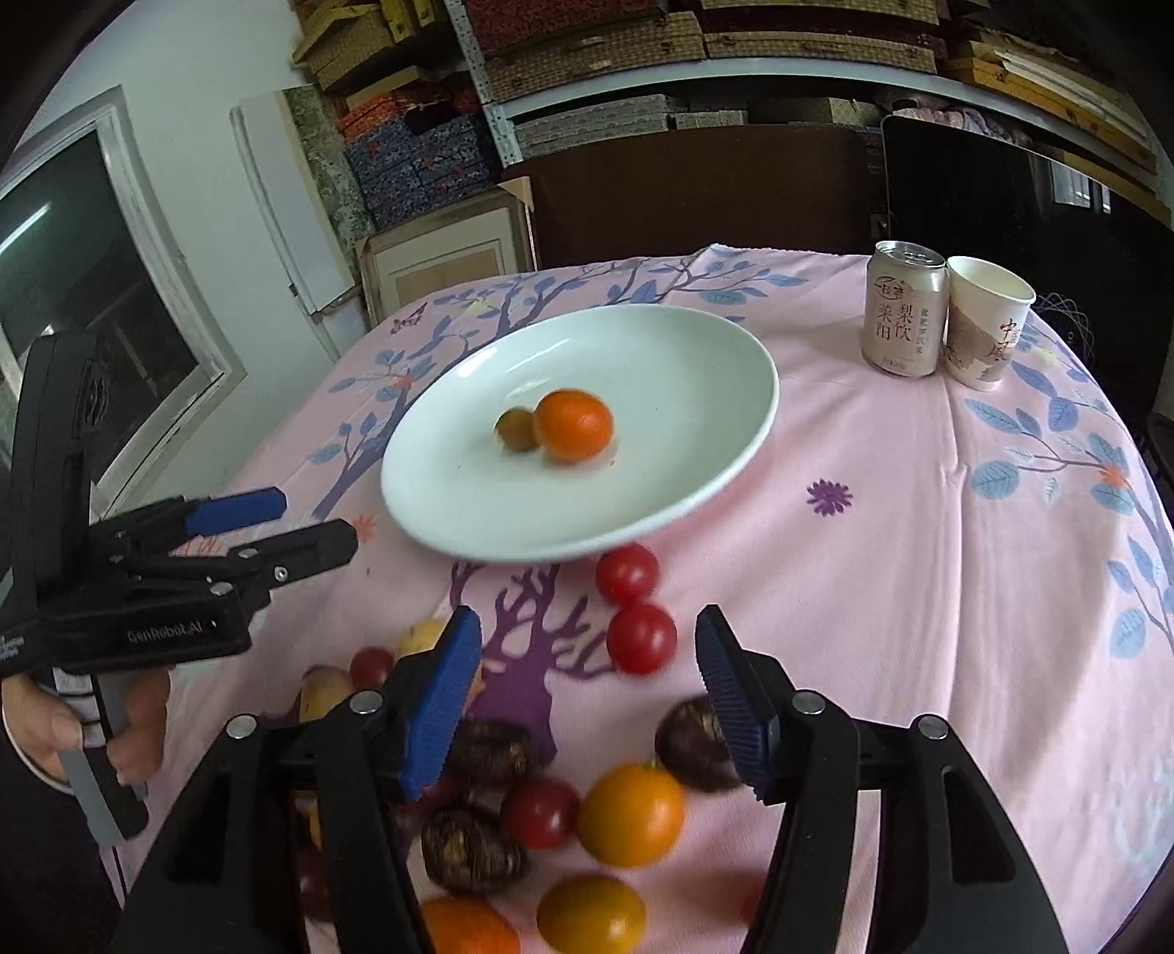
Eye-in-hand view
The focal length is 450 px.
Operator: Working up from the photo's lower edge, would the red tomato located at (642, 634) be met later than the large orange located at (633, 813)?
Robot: Yes.
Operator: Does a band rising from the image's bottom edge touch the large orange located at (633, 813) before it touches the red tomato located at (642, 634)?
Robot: Yes.
